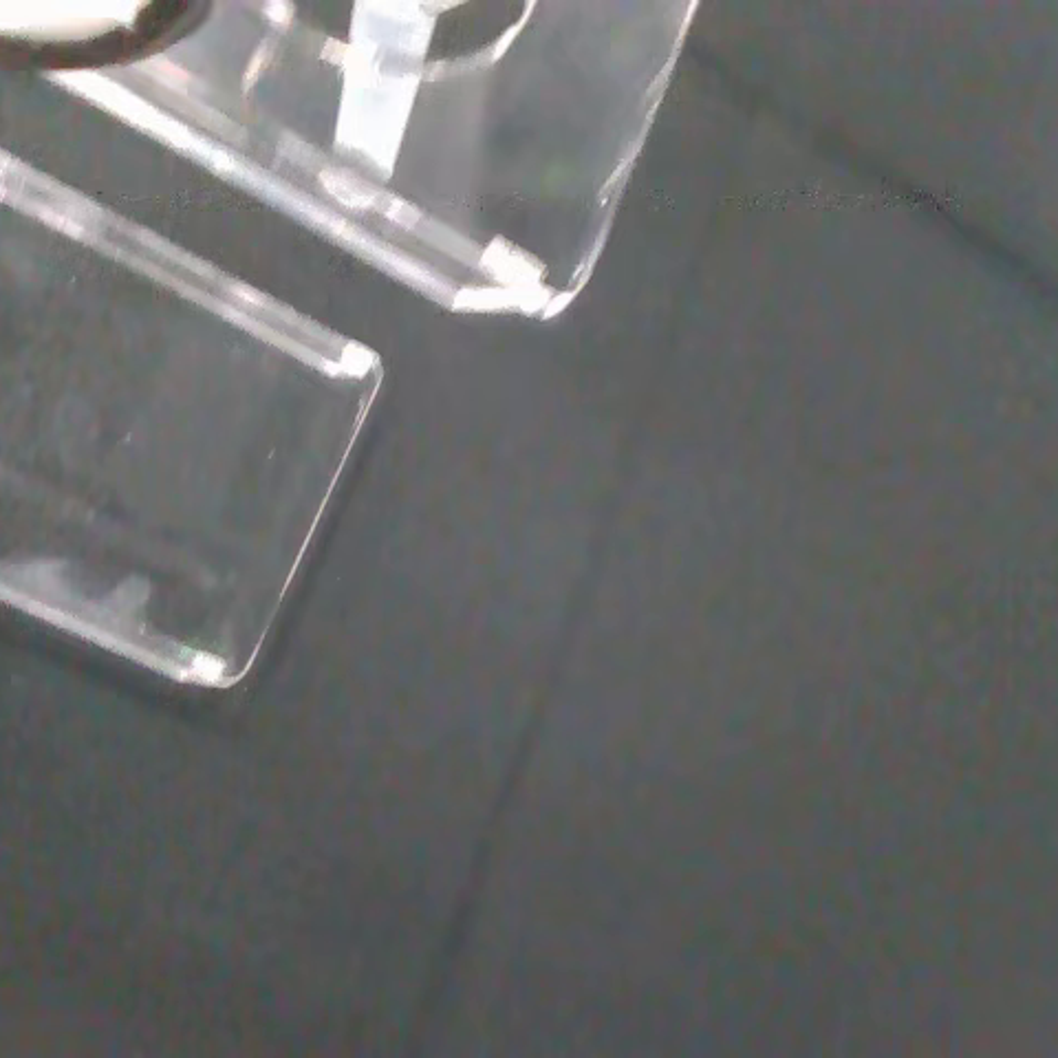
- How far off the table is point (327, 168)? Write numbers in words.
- Nineteen centimetres.
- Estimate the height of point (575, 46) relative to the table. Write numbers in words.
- Nineteen centimetres.
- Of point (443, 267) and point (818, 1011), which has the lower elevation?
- Point (818, 1011).
